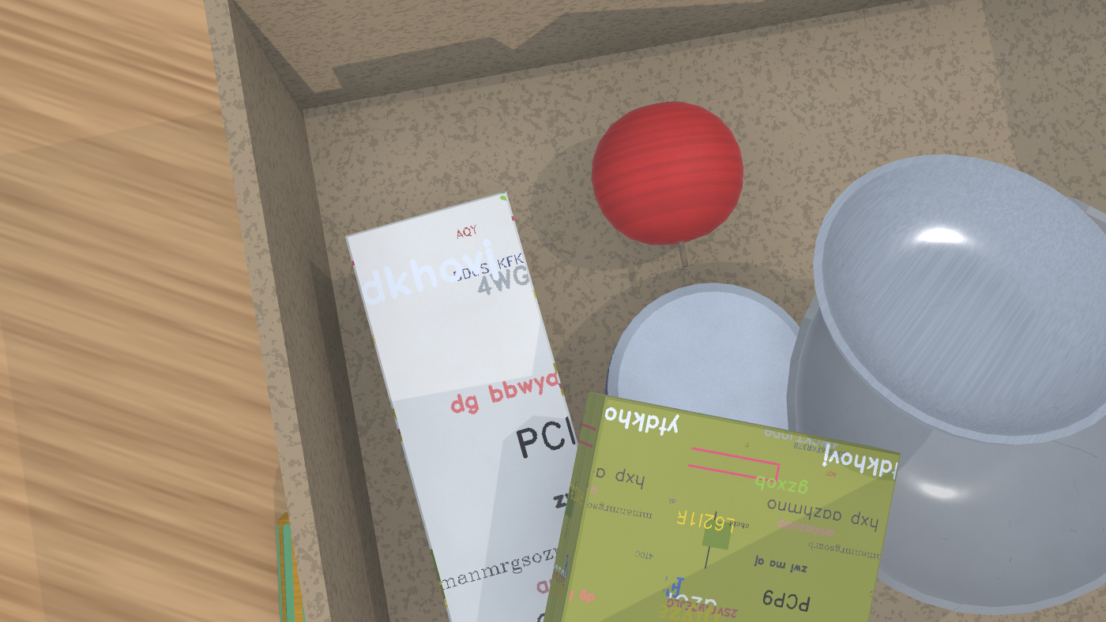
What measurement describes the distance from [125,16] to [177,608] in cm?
25.3

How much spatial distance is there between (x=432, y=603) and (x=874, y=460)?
0.685ft

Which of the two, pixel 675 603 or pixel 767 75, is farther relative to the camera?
pixel 767 75

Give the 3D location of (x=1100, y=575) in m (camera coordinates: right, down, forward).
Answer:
(0.198, 0.096, 0.601)

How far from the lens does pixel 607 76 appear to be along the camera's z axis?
2.321 ft

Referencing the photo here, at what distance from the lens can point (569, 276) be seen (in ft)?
2.290

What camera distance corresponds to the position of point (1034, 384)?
0.565 meters

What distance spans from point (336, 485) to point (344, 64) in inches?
6.69

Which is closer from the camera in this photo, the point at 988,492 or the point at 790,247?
the point at 988,492

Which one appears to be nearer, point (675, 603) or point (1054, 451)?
point (675, 603)

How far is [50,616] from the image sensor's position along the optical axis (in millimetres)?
685

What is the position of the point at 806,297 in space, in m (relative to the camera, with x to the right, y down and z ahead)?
(0.107, -0.006, 0.697)

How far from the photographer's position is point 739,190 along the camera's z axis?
66.2cm

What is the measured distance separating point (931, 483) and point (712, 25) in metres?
0.209

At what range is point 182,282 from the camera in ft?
2.298

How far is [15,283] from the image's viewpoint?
27.58 inches

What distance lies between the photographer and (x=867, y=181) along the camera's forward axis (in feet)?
1.882
